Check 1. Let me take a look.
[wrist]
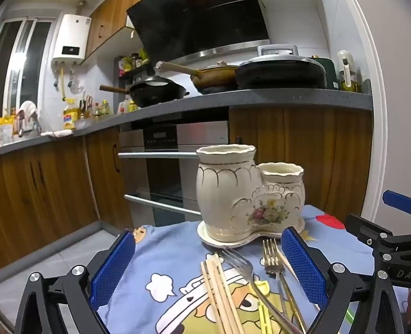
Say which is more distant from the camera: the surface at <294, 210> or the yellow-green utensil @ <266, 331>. the surface at <294, 210>
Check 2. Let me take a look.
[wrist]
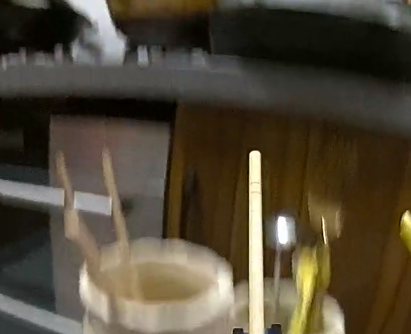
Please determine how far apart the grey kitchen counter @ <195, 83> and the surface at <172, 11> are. ~0.302m
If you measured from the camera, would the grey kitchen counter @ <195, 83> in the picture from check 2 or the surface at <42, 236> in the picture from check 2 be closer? the grey kitchen counter @ <195, 83> in the picture from check 2
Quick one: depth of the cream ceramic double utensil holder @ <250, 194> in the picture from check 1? ~0.232m
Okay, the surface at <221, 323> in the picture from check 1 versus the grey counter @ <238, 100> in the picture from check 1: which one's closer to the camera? the surface at <221, 323> in the picture from check 1
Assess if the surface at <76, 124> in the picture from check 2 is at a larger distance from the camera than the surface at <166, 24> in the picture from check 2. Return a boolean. false
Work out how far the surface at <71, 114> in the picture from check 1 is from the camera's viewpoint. ~1.218m
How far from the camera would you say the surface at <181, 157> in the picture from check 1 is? ~0.609m
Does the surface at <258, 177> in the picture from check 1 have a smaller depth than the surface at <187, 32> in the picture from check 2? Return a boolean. true
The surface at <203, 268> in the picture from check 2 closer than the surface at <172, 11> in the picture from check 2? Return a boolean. true
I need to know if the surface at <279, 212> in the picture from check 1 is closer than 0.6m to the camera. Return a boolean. true
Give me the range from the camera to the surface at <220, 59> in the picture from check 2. ~0.461m
